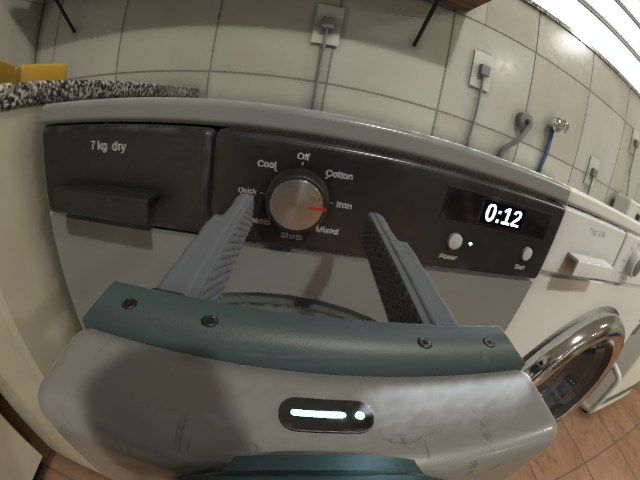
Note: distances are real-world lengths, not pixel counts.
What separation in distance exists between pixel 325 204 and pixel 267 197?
0.045m

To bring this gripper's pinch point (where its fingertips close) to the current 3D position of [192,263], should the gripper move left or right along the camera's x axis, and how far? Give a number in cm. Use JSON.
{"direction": "left", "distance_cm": 4.3}

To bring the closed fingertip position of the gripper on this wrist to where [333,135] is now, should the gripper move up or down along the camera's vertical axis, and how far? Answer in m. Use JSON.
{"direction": "up", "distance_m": 0.068}

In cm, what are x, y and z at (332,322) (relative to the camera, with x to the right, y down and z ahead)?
(0.3, 2.3, 7.8)

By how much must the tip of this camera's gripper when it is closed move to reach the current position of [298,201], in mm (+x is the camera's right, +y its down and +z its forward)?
(-9, -14, 15)

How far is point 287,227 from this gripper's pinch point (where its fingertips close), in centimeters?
3.1

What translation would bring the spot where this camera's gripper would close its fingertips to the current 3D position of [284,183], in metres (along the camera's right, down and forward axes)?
(-0.019, -0.027, 0.009)

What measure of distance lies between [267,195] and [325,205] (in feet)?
0.149

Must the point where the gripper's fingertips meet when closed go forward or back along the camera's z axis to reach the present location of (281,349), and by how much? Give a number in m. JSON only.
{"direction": "back", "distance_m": 0.142}

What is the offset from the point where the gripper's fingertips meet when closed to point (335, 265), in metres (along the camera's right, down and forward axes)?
(0.022, 0.039, 0.070)

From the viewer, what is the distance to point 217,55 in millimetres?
664

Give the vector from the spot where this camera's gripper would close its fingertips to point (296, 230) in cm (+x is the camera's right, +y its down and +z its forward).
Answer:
(-1.1, 0.7, 2.6)

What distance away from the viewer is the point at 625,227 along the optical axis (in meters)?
0.295

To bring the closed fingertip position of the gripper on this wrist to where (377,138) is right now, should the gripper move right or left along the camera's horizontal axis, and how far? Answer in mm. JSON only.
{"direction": "right", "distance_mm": 54}

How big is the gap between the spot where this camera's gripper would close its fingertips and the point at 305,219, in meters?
0.022

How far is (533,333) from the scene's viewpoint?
0.374 metres

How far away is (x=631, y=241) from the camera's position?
30.5 cm

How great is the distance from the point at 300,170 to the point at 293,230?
0.158 ft

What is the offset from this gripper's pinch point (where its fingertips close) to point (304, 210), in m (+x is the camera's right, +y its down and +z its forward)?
(-0.004, -0.008, 0.018)

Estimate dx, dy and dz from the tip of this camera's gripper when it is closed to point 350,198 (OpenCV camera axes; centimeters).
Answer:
(3.3, -2.0, 3.7)
